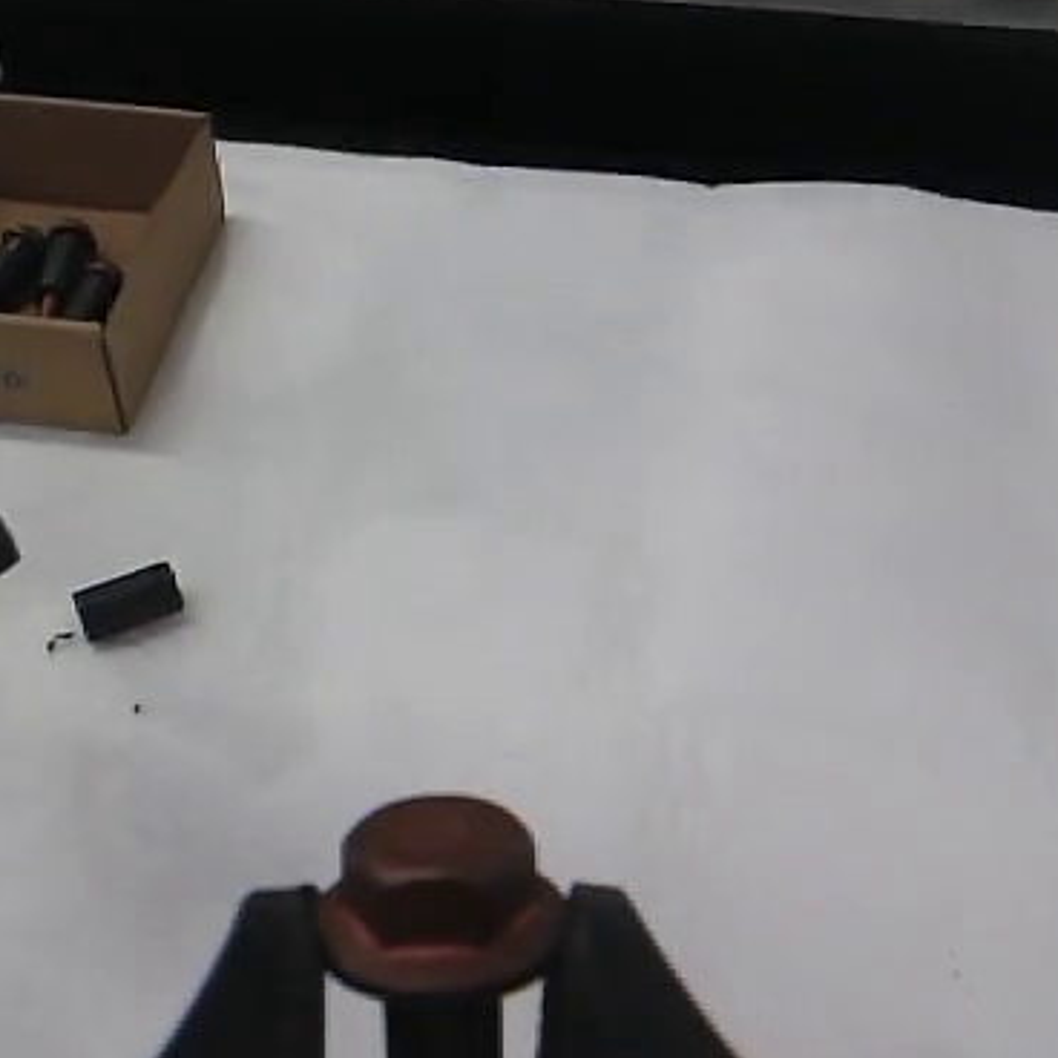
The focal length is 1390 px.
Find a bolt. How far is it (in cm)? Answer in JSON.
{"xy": [441, 898], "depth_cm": 10.4}
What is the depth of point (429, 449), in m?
0.545
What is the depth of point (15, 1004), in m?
0.401
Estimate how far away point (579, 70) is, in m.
0.663
